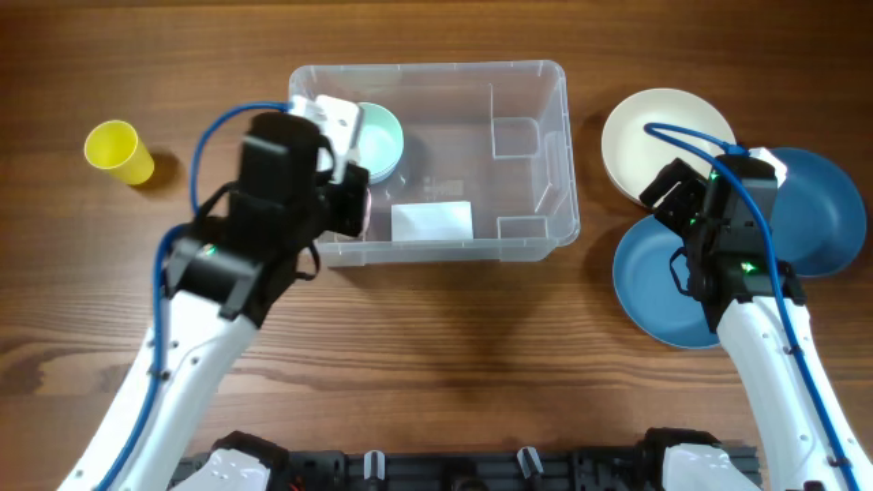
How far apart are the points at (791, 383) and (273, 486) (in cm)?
52.8
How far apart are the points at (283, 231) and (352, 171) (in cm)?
13.5
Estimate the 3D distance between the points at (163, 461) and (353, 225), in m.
0.281
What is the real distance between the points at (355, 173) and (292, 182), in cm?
11.4
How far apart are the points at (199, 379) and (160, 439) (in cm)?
4.5
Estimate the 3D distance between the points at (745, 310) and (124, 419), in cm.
49.2
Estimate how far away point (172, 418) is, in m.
0.419
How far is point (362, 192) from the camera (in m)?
0.604
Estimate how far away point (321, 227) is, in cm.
58.2
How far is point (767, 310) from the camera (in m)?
0.533
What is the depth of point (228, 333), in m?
0.442
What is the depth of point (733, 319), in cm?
54.7
